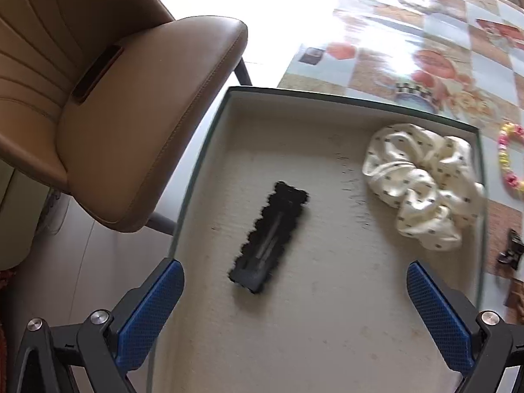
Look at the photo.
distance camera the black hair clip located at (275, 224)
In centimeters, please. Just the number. 18.9
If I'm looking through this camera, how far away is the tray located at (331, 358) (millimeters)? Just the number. 159
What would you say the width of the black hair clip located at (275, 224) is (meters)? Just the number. 0.025
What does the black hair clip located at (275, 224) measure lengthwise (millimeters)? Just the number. 79
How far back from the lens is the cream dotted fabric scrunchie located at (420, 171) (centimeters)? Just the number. 17.0
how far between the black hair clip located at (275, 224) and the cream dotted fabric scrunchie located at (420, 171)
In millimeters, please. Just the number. 108
